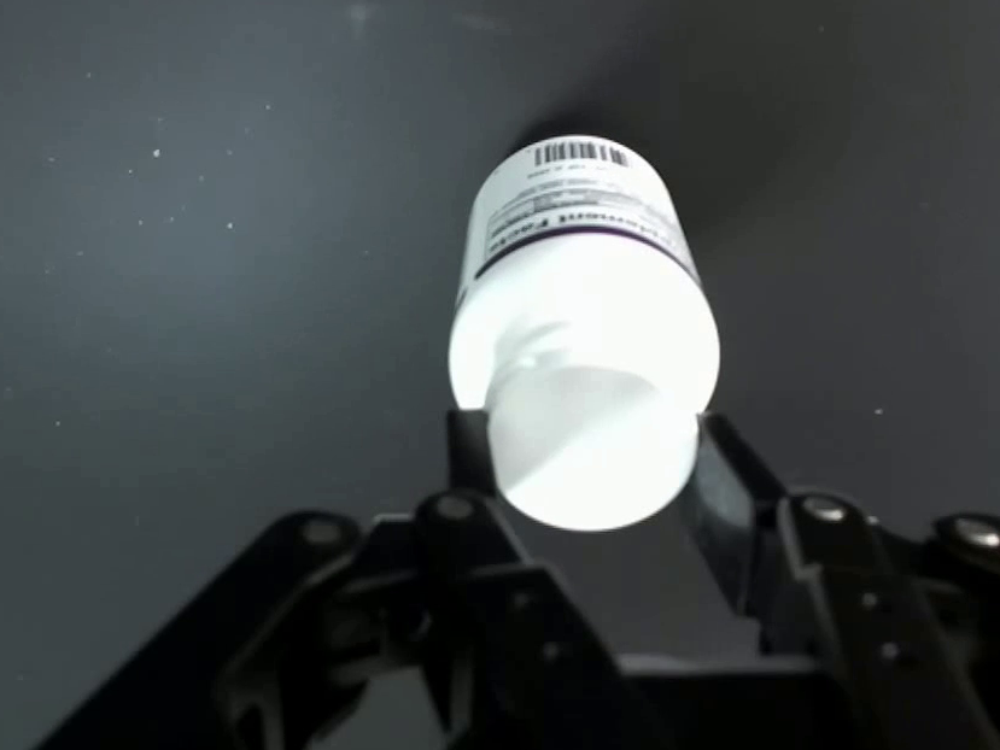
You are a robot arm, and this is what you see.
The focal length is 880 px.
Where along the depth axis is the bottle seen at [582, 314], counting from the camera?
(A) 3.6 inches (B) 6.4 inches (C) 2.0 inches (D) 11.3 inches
B
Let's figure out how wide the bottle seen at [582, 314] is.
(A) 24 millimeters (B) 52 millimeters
B
